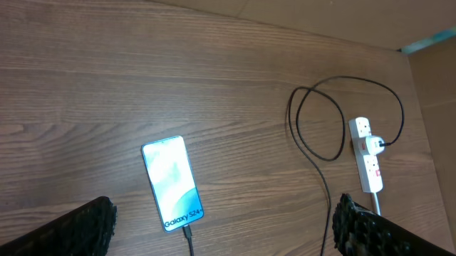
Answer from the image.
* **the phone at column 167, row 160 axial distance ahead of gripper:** 0.28 m.
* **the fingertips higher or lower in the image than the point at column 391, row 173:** Lower.
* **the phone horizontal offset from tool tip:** Left: 0.11 m.
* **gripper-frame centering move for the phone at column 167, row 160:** Left: 0.11 m / down: 0.16 m.
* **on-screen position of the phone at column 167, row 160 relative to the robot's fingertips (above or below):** Above.
